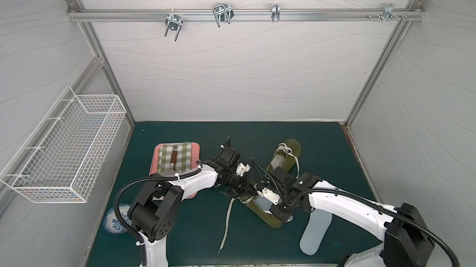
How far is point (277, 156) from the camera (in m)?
1.063
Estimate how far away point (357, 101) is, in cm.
115.3
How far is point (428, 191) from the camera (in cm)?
77.8
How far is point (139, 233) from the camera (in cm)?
53.3
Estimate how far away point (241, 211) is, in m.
0.912
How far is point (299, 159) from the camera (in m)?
1.072
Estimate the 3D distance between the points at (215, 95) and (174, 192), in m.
0.730
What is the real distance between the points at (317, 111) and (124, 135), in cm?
103.0
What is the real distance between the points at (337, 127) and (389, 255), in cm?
90.5
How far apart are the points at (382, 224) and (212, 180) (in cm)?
42.0
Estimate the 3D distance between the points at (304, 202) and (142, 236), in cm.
40.8
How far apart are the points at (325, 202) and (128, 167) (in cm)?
86.6
